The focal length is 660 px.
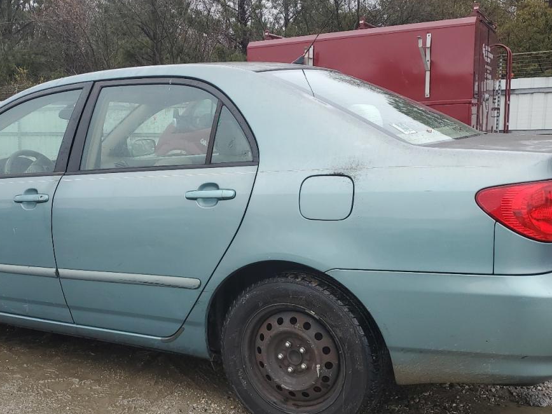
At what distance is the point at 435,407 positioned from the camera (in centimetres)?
303

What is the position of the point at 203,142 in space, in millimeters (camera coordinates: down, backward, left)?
(-289, -2941, 326)

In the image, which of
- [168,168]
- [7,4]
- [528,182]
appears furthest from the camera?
[7,4]

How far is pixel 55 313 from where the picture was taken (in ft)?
10.8

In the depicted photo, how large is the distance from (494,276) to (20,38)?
33232 millimetres

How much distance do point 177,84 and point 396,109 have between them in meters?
1.03

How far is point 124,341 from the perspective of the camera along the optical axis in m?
3.15

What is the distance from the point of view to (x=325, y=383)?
2626 mm

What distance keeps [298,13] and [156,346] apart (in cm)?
2279

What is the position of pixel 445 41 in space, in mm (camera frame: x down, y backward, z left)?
(-2102, -8675, -2140)

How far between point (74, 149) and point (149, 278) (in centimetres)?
82

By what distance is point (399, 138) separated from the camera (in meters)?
2.59

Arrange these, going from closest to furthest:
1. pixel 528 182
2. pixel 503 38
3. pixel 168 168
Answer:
pixel 528 182, pixel 168 168, pixel 503 38

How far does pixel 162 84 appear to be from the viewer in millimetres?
3173

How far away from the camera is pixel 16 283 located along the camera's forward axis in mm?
3364

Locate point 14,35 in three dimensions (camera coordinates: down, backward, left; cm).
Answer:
(-850, -3215, 1291)

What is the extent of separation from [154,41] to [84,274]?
76.3ft

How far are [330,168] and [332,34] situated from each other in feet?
24.2

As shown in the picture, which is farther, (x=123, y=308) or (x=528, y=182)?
(x=123, y=308)

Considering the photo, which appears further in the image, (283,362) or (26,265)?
(26,265)

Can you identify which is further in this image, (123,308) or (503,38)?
(503,38)

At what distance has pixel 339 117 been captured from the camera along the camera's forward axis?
2.69 metres

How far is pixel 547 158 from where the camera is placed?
92.8 inches
